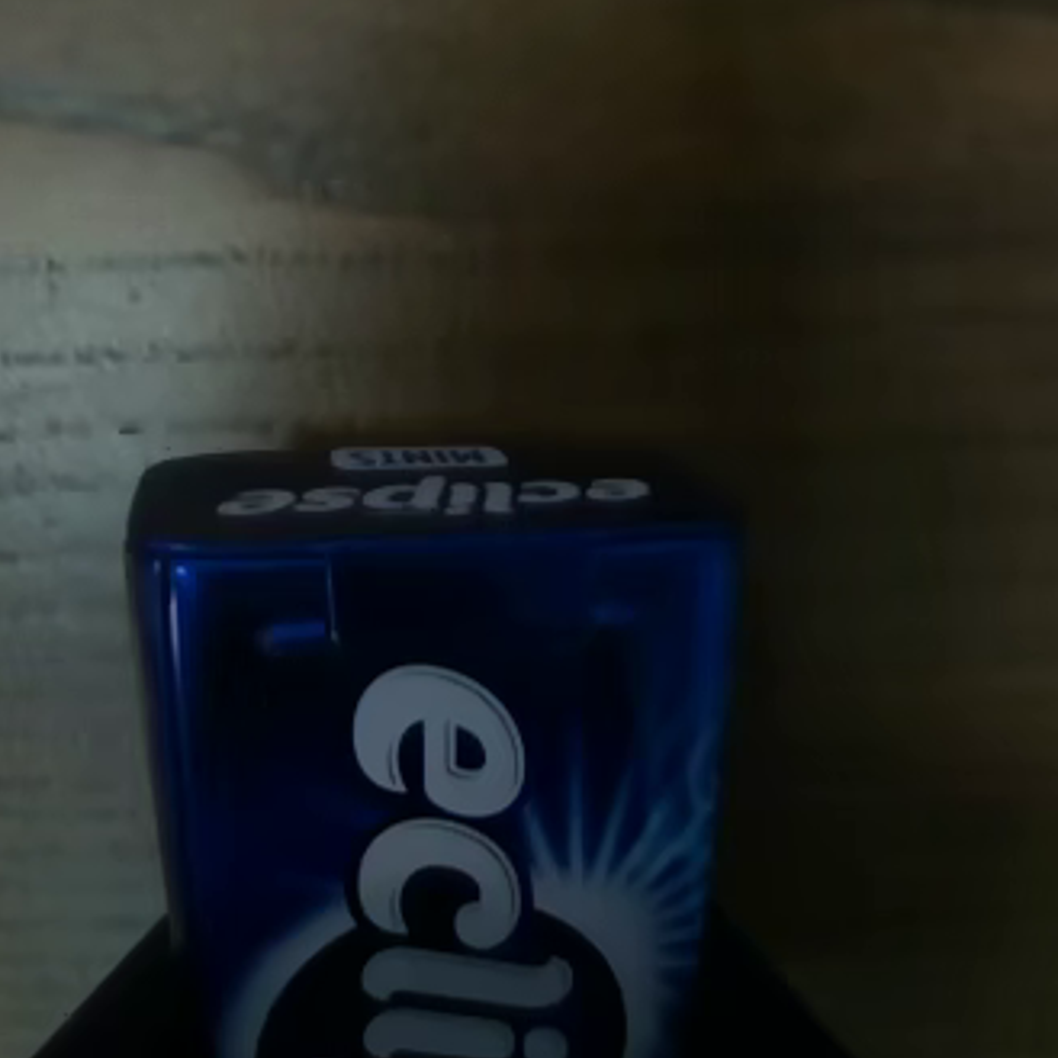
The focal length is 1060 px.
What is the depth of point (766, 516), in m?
0.09
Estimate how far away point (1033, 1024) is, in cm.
10.6
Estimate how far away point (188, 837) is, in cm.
6.7
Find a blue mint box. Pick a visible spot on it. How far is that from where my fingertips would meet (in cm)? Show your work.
Where the fingertips would meet: at (476, 900), depth ≈ 9.9 cm
Blue mint box: at (448, 792), depth ≈ 6.6 cm
Ahead = object depth - fingertip depth = 6.6 - 9.9 = -3.3 cm
Right of the fingertips ≈ -0.2 cm
Down from the fingertips ≈ -1.7 cm
Distance = sqrt(ahead^2 + right^2 + down^2) = sqrt((-3.3)^2 + (-0.2)^2 + (-1.7)^2) = 3.7 cm
